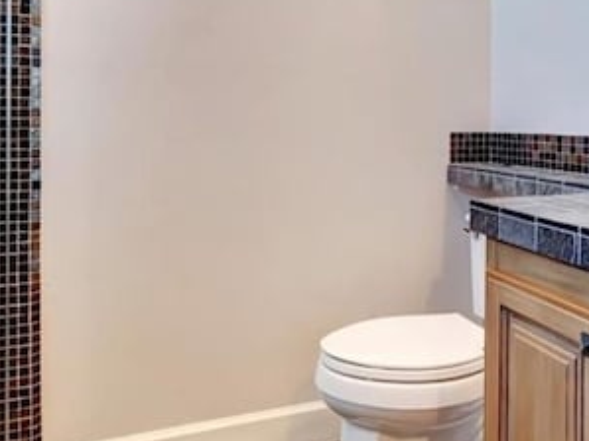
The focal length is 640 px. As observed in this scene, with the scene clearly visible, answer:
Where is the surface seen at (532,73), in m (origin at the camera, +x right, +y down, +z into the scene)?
(0.75, -0.46, 1.93)

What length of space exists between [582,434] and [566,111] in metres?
1.18

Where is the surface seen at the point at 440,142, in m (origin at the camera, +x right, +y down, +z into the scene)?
(0.49, -0.26, 2.07)

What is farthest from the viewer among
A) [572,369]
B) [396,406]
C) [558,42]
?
[558,42]

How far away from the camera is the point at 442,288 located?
2135mm

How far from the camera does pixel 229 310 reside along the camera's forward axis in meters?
1.90

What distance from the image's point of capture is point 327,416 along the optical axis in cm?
202

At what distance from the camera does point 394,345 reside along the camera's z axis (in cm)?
155

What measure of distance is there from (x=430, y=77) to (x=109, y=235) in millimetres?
1098

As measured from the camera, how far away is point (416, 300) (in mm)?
2106

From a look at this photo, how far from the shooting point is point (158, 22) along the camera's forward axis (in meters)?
1.73

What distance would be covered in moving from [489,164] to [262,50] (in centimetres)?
83

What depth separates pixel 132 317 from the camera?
1814 millimetres

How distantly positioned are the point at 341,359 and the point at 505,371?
1.59 ft

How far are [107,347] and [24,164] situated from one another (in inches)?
21.0

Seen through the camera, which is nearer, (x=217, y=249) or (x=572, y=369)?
(x=572, y=369)

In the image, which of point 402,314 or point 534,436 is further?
point 402,314

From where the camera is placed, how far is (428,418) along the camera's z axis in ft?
4.71

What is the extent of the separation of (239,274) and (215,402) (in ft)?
1.24

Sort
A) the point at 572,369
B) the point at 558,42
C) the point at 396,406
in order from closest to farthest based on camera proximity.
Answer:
the point at 572,369 → the point at 396,406 → the point at 558,42

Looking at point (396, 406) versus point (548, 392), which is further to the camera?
point (396, 406)

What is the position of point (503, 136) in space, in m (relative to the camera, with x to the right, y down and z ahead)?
(0.70, -0.28, 2.06)

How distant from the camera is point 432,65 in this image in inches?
79.9
